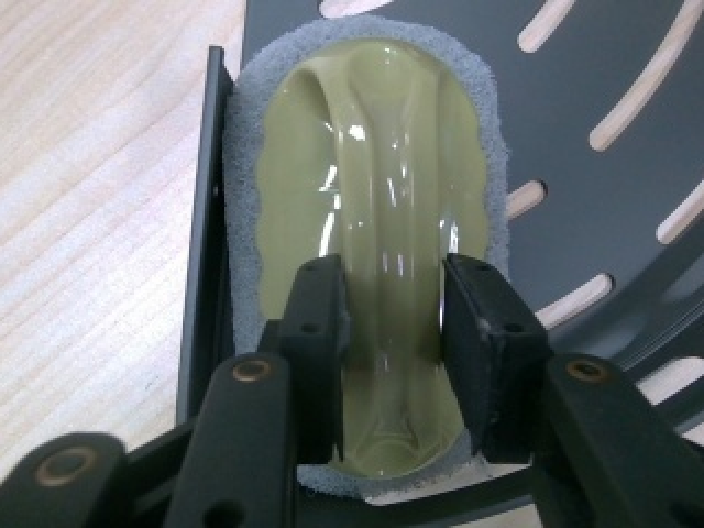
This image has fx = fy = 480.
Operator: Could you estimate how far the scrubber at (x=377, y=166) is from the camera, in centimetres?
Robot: 9.3 cm
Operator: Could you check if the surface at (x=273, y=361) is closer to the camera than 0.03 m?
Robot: nope
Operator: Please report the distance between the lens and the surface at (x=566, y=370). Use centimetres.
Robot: 7.0 cm
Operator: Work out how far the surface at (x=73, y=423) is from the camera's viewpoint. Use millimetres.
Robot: 155 mm
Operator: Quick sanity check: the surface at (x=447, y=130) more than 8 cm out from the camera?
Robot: yep
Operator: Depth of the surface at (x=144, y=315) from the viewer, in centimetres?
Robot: 15.5 cm
